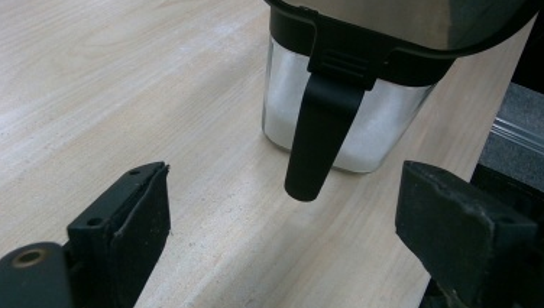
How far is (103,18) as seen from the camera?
9.45 inches

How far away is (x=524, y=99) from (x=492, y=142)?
25.7 cm

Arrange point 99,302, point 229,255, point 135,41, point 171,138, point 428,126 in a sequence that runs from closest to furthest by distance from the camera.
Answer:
point 99,302, point 229,255, point 171,138, point 428,126, point 135,41

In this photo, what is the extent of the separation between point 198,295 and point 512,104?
1.29 meters

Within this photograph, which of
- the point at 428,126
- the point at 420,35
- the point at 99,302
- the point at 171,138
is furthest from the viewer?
the point at 428,126

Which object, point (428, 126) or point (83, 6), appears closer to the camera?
point (428, 126)

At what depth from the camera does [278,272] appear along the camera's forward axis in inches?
5.60

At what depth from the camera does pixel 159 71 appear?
8.30 inches

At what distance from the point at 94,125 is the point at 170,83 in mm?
54

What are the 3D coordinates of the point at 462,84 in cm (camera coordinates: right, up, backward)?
(13.8, 5.1, -23.3)

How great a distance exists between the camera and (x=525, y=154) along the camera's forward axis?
99.2 centimetres

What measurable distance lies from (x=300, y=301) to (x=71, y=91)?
182mm

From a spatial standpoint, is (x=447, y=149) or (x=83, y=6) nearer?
(x=447, y=149)

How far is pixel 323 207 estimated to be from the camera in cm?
16.4

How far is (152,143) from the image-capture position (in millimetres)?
176

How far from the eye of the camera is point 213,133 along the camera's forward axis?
0.605ft

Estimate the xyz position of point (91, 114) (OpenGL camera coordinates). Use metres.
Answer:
(-0.108, 0.023, -0.183)

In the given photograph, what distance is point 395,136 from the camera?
6.09 inches

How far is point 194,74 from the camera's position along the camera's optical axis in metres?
0.21

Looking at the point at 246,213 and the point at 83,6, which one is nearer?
the point at 246,213

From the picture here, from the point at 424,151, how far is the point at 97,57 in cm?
22.4

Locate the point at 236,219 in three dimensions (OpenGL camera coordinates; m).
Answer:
(-0.018, -0.032, -0.155)

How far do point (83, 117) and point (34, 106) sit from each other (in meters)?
0.03
